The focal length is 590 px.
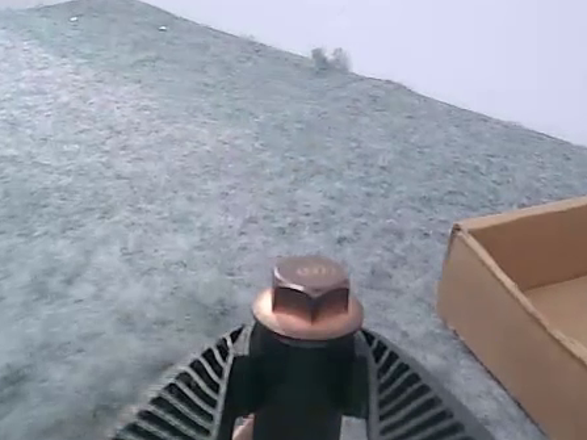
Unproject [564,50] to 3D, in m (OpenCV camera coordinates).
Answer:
(0.181, -0.114, 0.384)

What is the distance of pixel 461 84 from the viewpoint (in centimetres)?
44.4

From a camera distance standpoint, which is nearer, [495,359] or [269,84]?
[495,359]

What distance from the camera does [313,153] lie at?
0.360 metres

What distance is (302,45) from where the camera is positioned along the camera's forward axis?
20.99 inches

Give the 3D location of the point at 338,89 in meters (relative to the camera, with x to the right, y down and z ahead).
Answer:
(0.035, -0.102, 0.462)

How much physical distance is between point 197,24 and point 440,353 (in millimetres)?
480

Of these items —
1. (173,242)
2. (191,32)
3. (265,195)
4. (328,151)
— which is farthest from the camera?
(191,32)

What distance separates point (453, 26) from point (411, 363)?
0.381 metres

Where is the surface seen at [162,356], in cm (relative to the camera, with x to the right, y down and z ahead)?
(-4.6, 4.8, 21.4)

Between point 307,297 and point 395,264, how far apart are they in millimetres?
166

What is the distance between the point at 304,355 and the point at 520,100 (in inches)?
14.48

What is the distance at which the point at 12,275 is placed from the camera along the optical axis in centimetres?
25.1

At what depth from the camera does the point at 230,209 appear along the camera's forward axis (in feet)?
0.985

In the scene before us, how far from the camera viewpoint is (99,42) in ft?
1.722

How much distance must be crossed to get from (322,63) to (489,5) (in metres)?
0.157

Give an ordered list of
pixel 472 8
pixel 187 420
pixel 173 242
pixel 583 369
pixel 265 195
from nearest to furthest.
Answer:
pixel 187 420
pixel 583 369
pixel 173 242
pixel 265 195
pixel 472 8

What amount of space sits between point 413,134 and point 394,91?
86mm

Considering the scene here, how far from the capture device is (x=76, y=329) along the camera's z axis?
225 mm

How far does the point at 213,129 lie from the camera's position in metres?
0.383

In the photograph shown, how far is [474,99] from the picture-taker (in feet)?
1.444

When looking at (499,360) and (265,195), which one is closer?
(499,360)
